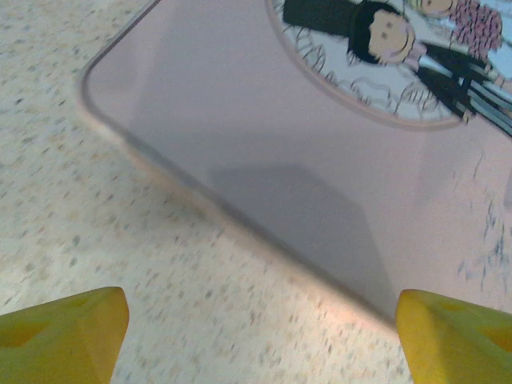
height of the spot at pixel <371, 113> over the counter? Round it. Its height is 0.09 m.
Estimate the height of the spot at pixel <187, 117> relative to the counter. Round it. Its height is 0.08 m.
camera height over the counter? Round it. The camera is at 0.19 m.
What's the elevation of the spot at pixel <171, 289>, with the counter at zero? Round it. Its height is 0.00 m.
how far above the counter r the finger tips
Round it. I'd estimate 0.09 m.
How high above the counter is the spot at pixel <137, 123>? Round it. It's 0.08 m up.
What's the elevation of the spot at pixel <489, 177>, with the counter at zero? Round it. It's 0.09 m up.
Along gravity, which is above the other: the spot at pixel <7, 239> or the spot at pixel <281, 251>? The spot at pixel <281, 251> is higher.
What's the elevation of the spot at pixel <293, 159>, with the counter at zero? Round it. Its height is 0.08 m.
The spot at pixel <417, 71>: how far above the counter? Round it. Its height is 0.09 m.
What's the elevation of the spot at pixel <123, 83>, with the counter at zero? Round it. It's 0.08 m up.
